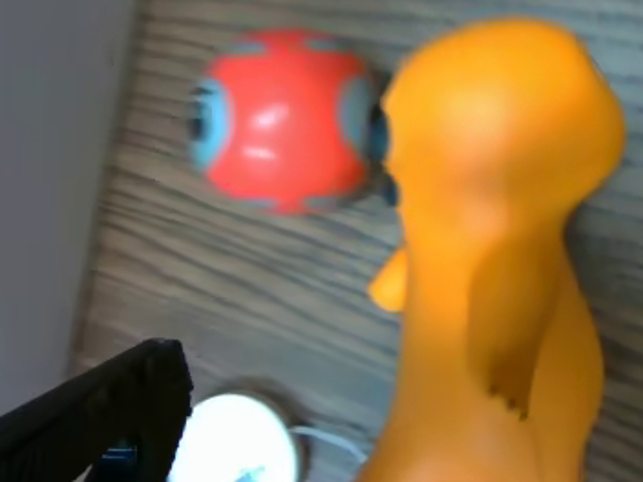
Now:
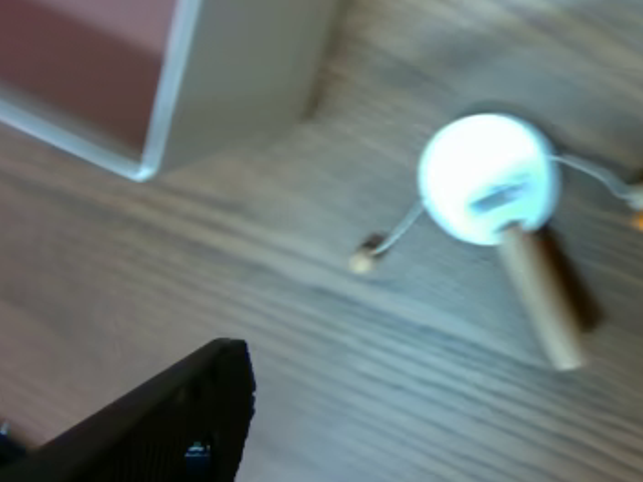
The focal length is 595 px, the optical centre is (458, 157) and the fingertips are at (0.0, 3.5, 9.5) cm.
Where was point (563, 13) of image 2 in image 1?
[285, 282]
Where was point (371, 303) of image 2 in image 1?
out of view
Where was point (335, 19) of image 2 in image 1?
[79, 312]
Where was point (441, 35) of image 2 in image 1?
[179, 316]
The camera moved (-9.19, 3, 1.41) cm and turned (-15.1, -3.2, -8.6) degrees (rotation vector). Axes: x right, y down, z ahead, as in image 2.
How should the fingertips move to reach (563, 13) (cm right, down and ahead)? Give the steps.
In image 1: (285, 282)
Lens distortion: small
Without the rotation = (285, 282) rotated by (15.1, 3.2, 8.6) degrees = (318, 99)
Shift in x = 318 - 563 = -245 px
Pixels from centre = 318 - 458 = -140 px
Depth = (focal length * move right - pixels from centre * move ahead) / shift = (595 * (-9.19) - (-140) * 1.41) / (-245) = (-5468.05 - (-197.4)) / (-245) = -5270.65 / (-245) = 21.5 cm
Right of the camera = (x - centre x) * depth / focal length = (563 - 458) * 21.5 / 595 = 3.8 cm
Down from the camera = (y - centre y) * depth / focal length = (13 - 157) * 21.5 / 595 = -5.2 cm
From the fingertips = (right, down, depth) - fingertips = (3.8, -5.2, 21.5) - (0.0, 3.5, 9.5) = (3.8, -8.7, 12.0) cm
Would closing now pinch that exact spot? no
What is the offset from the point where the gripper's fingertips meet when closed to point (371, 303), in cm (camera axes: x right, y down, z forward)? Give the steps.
In image 1: out of view, so can't triangulate
Estimated depth: about 26.0 cm
Right of the camera = (x - centre x) * depth / focal length = (371 - 458) * 26.0 / 595 = -3.8 cm
Down from the camera = (y - centre y) * depth / focal length = (303 - 157) * 26.0 / 595 = 6.4 cm
From the fingertips = (right, down, depth) - fingertips = (-3.8, 6.4, 26.0) - (0.0, 3.5, 9.5) = (-3.8, 2.9, 16.5) cm
Would closing now pinch that exact spot? no
